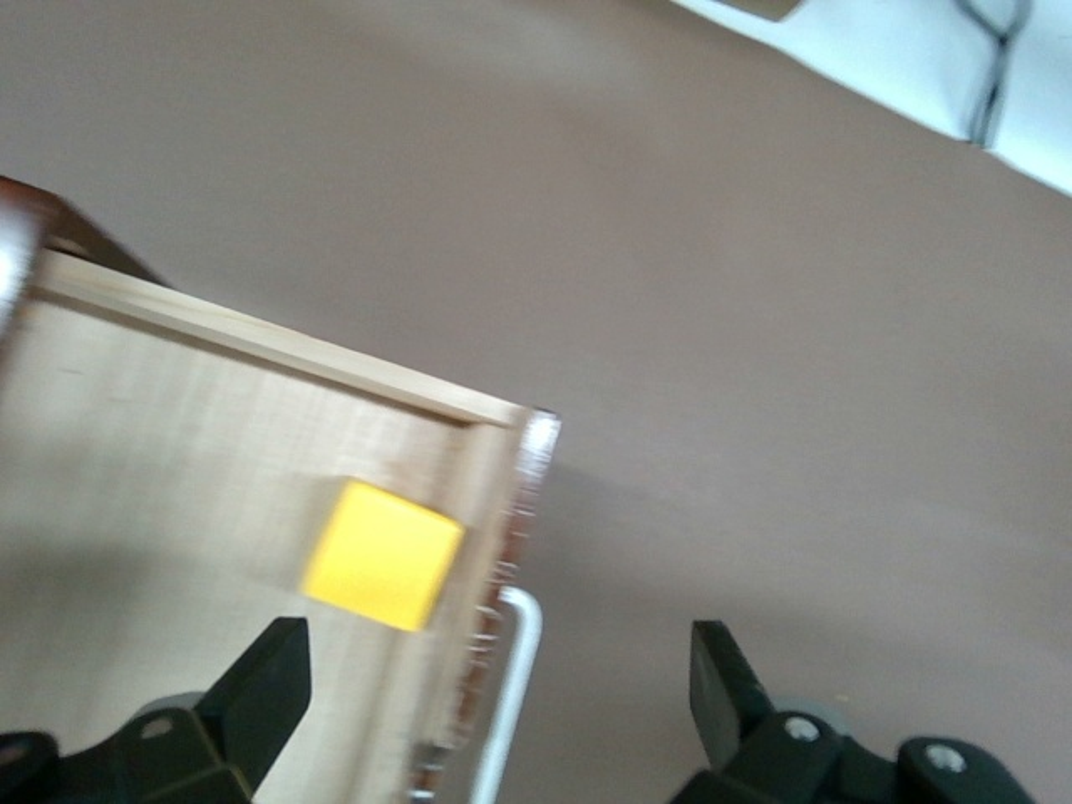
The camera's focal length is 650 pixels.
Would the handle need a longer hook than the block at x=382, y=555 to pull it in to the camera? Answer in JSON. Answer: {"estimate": "yes"}
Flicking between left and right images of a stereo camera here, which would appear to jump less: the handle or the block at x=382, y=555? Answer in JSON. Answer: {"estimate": "the handle"}
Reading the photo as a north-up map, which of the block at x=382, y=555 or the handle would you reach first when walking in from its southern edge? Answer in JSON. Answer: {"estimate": "the handle"}
